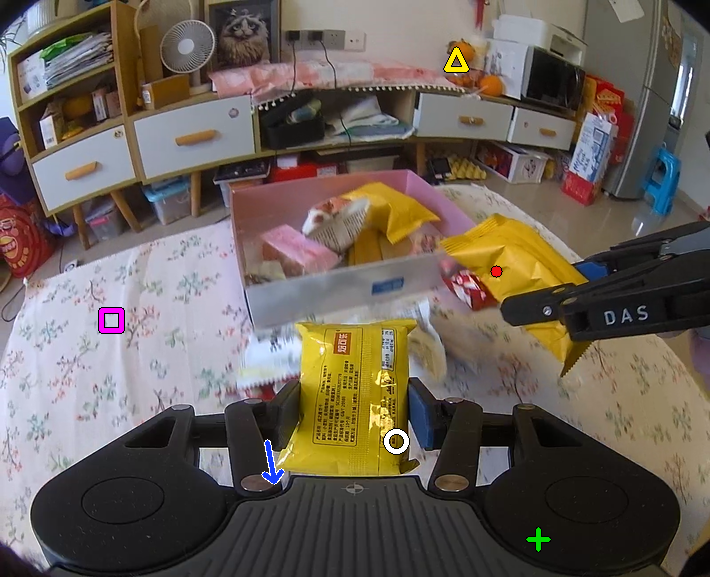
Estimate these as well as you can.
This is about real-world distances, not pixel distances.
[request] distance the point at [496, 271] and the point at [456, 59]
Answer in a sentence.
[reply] Measured point to point, the point at [496, 271] and the point at [456, 59] are 1.421 m apart.
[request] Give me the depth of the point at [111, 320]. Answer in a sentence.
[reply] Seen from the camera, the point at [111, 320] lies at a depth of 0.282 m.
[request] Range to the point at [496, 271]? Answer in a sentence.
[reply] In camera coordinates, the point at [496, 271] has a depth of 0.180 m.
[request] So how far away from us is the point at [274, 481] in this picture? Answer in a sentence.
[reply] In this image, the depth of the point at [274, 481] is roughly 0.061 m.
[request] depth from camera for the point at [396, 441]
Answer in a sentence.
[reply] The camera's distance to the point at [396, 441] comes out to 0.124 m.
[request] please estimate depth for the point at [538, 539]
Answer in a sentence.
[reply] The point at [538, 539] appears at a camera distance of 0.040 m.
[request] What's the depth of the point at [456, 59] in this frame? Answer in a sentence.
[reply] The camera's distance to the point at [456, 59] comes out to 1.083 m.
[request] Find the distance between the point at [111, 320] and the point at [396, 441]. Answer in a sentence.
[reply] From the point at [111, 320] to the point at [396, 441] it is 0.321 m.
